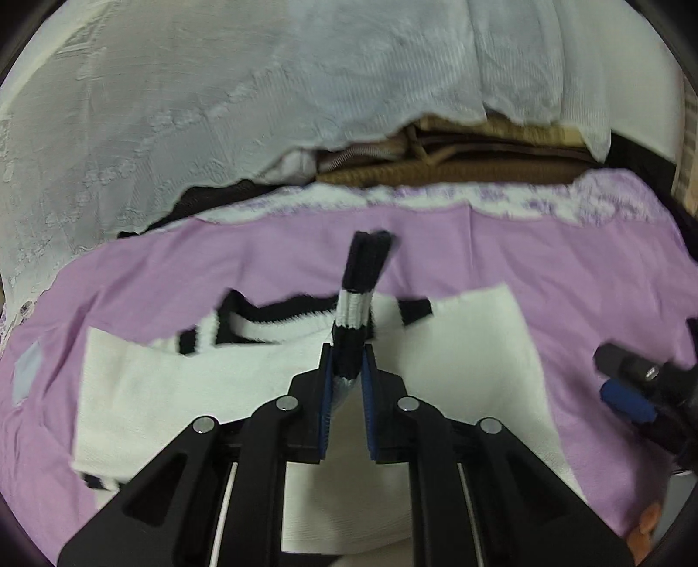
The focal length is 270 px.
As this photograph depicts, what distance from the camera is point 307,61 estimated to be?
31.2cm

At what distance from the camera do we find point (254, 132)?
15.45 inches

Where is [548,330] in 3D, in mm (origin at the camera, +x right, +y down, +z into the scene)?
(163, 37, 170)

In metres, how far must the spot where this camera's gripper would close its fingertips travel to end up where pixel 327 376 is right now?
0.036

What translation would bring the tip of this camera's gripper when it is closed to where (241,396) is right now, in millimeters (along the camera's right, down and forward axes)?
(-73, 42, 35)

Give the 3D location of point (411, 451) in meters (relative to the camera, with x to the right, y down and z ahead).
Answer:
(0.018, 0.045, 0.062)

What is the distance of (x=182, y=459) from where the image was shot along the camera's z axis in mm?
50

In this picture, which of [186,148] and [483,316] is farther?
[186,148]

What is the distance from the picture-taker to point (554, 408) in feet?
0.417

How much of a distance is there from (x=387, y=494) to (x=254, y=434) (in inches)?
3.86

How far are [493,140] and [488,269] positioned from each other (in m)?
0.349

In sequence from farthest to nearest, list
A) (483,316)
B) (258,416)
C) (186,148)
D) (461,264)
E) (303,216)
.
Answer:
(186,148) > (303,216) > (461,264) > (483,316) > (258,416)

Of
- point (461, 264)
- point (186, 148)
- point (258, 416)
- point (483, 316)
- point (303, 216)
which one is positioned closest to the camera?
point (258, 416)

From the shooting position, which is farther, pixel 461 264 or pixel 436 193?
pixel 436 193

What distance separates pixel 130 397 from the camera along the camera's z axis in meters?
0.167

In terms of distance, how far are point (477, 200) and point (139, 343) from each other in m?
0.421

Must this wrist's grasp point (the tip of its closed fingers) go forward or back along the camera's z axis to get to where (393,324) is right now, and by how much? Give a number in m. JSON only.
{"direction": "forward", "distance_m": 0.063}

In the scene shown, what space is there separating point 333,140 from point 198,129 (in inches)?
10.07

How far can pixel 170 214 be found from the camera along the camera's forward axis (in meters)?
0.461

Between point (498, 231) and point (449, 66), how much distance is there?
0.958 feet

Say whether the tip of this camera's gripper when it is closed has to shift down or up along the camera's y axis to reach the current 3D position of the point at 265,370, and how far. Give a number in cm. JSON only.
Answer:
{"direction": "down", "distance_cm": 2.6}

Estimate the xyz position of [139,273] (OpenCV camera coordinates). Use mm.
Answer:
(-298, -18, 301)

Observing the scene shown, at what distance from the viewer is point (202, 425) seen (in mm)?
62

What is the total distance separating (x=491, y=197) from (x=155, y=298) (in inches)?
17.30

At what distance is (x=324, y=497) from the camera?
4.40 inches

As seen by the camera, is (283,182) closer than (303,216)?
No

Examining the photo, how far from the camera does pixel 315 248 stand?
0.271 meters
